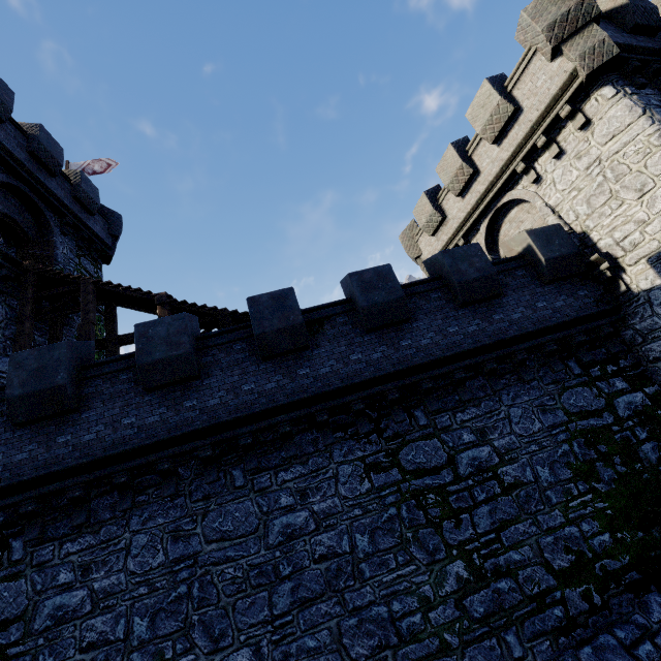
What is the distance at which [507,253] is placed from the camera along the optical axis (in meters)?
11.6

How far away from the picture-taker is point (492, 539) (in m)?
7.89

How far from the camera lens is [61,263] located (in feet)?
47.7

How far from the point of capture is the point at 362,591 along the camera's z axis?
24.2 ft

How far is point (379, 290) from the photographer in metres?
9.48

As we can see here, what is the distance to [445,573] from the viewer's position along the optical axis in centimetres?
757

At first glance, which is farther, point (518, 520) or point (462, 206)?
point (462, 206)

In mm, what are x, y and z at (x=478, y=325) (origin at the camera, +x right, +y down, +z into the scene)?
(4355, -137, 9711)

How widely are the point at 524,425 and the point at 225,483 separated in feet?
26.4

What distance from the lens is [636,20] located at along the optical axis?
33.0ft

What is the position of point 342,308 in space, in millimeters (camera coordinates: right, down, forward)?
(350, -655, 9750)

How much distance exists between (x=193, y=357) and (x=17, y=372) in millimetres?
4198

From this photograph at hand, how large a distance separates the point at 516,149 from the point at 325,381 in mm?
10944

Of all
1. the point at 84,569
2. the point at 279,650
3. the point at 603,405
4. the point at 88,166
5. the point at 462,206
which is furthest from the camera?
the point at 88,166

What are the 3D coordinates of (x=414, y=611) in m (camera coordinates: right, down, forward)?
(1.85, 6.18, 7.26)

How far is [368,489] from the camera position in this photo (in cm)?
825

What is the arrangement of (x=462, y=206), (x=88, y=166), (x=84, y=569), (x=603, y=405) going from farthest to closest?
(x=88, y=166) → (x=462, y=206) → (x=603, y=405) → (x=84, y=569)

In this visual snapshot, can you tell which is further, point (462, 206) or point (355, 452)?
point (462, 206)

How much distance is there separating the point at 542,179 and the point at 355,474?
1187cm

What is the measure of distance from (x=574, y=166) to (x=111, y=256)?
21.7 metres

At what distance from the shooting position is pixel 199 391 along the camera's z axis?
28.2ft

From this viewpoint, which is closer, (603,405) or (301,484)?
(301,484)

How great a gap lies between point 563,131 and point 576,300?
5623mm
